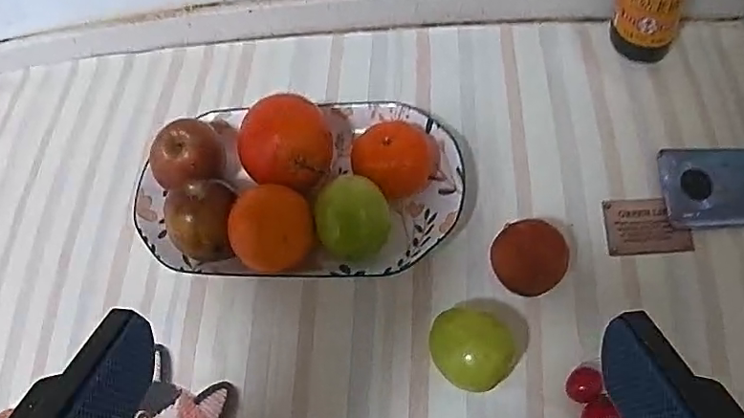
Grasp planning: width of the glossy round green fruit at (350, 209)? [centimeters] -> 5
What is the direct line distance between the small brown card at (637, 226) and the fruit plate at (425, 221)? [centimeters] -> 17
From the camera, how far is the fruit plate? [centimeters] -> 45
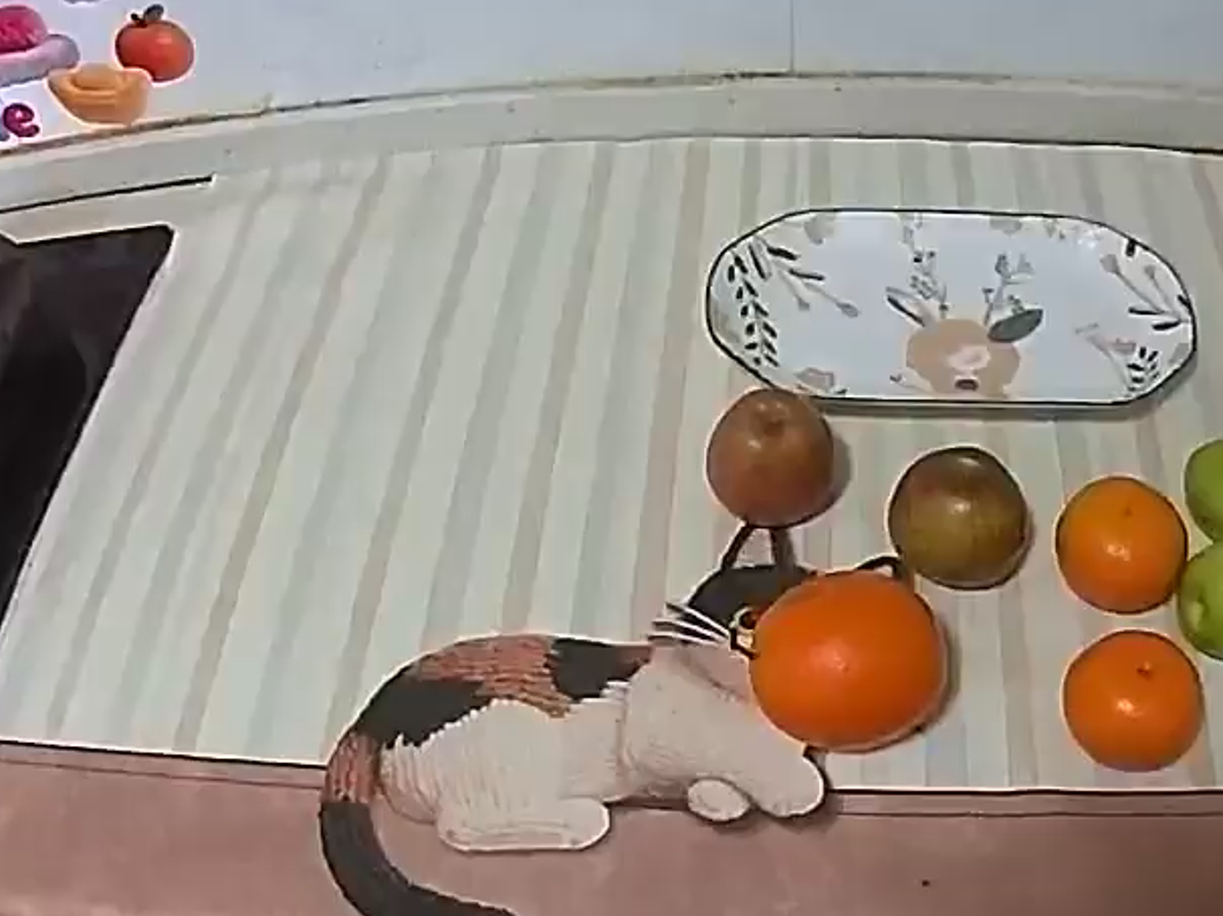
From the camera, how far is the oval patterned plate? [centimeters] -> 70
